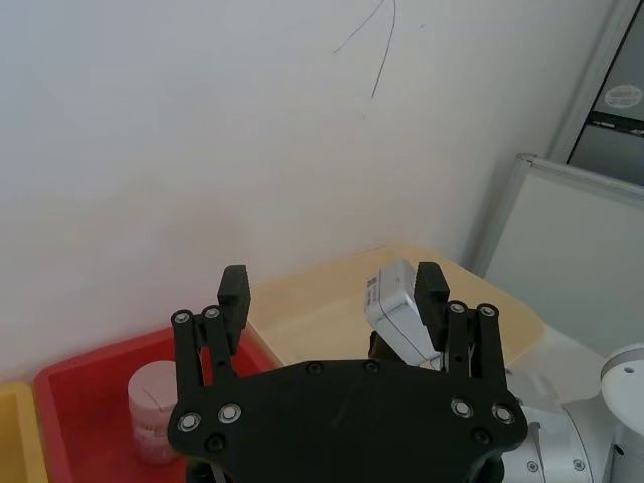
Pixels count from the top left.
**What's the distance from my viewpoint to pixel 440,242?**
approx. 795 millimeters

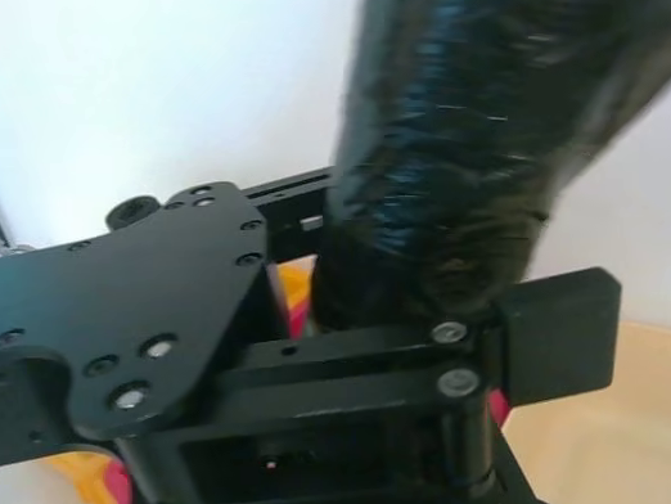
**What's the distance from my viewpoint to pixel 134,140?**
approx. 538 millimeters

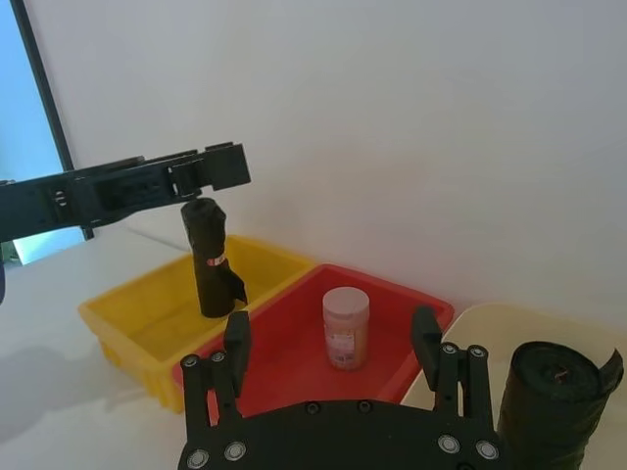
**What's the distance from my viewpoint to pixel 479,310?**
approx. 400 millimeters

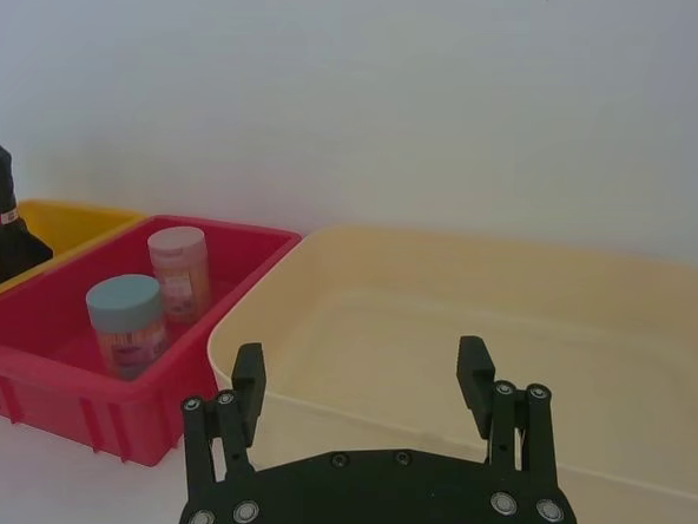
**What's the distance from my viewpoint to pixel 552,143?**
approx. 385 millimeters

